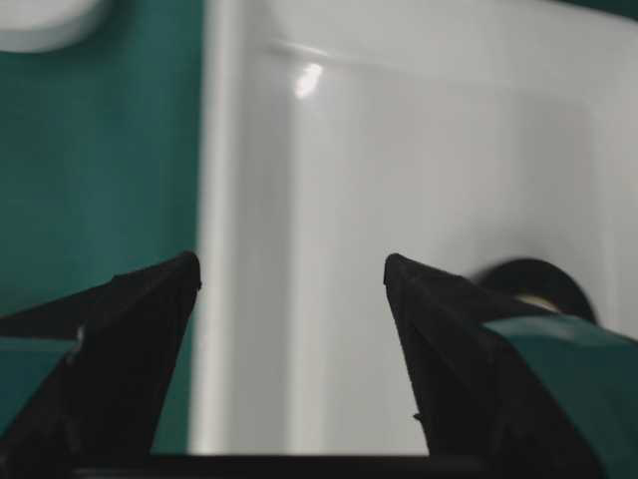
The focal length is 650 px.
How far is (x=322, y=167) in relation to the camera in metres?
0.29

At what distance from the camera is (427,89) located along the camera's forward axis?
1.020 ft

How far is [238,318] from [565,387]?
0.19 m

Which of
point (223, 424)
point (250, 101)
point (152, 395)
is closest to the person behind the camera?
point (152, 395)

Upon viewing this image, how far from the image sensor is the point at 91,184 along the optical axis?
0.26 metres

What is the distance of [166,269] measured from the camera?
13.4 centimetres

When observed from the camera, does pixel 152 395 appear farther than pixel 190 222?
No

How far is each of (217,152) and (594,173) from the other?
0.20 meters

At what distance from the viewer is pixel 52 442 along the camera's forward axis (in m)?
0.08

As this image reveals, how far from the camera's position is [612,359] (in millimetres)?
85

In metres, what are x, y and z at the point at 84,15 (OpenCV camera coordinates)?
(-0.093, -0.094, 0.261)

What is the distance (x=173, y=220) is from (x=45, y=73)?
79 mm

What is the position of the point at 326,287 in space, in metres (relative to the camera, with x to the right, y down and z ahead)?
(0.005, 0.017, 0.275)

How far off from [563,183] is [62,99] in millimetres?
235

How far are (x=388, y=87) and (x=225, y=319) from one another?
146mm

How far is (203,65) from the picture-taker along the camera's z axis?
28.3 cm

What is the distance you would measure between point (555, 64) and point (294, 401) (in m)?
0.20

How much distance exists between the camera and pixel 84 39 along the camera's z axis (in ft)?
0.89

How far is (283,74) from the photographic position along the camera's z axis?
0.29 m

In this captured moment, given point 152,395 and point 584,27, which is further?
point 584,27

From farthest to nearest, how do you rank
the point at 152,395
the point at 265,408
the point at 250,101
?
the point at 250,101
the point at 265,408
the point at 152,395

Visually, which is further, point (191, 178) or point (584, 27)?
point (584, 27)

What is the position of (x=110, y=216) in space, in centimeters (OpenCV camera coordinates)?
(-8.2, -1.3, 25.9)
